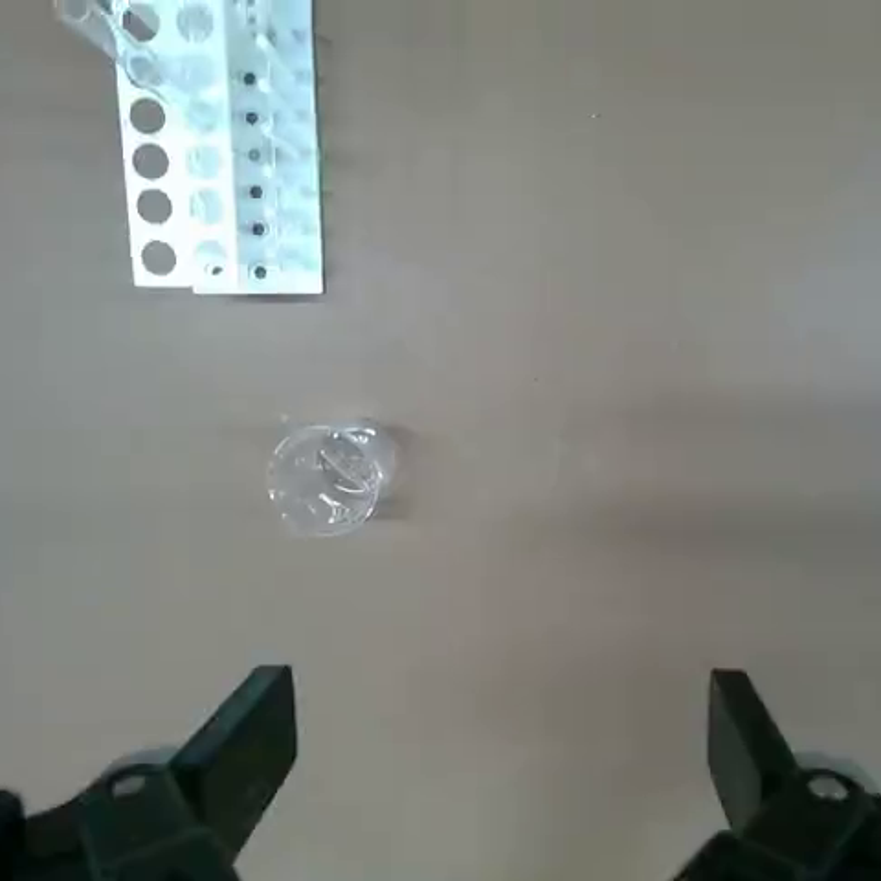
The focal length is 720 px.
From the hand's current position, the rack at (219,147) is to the left.
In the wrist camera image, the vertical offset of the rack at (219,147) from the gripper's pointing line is twenty-one centimetres up.
